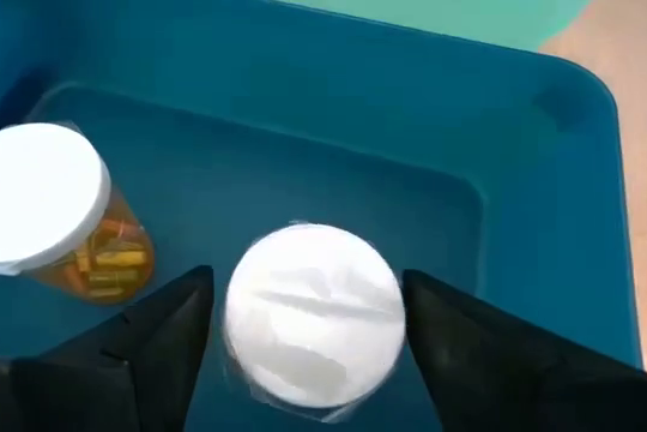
the white cap at (313, 312) from gripper fingertips:
2.0 centimetres
